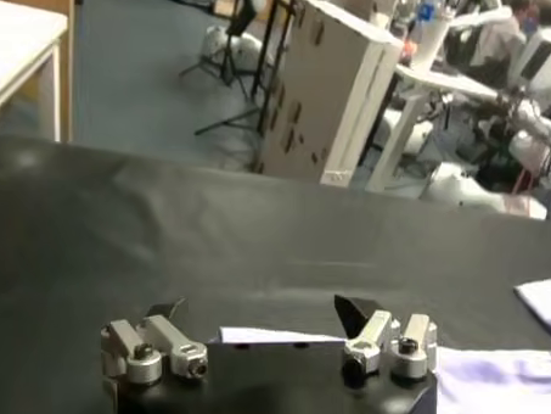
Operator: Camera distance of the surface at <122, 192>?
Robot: 390 millimetres
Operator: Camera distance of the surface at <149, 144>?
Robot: 2121 millimetres
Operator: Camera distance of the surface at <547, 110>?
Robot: 1845 millimetres
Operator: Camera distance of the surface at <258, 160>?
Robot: 2076 millimetres
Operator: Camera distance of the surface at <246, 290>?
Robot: 334 millimetres
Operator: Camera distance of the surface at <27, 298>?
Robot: 266 millimetres
